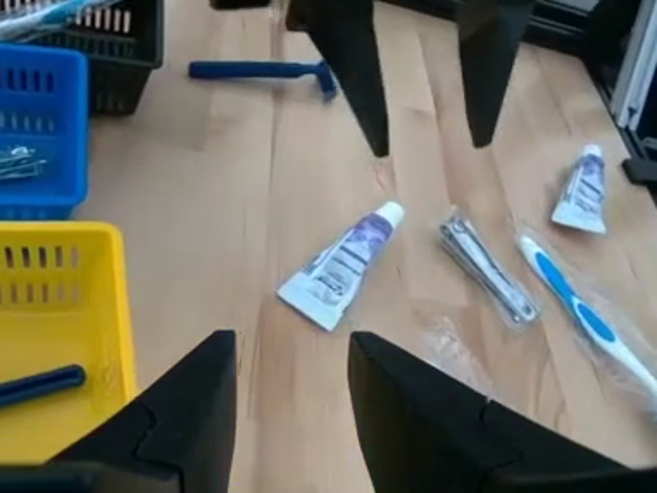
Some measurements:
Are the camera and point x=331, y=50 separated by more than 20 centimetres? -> Yes
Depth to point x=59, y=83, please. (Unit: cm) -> It's about 30.2 centimetres away.
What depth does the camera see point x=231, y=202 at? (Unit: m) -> It's 0.347 metres away.
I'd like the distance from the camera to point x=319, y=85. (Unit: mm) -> That's 456 millimetres.
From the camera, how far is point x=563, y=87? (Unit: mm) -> Depth: 594 millimetres.
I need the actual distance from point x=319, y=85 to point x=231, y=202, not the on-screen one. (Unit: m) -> About 0.158 metres.
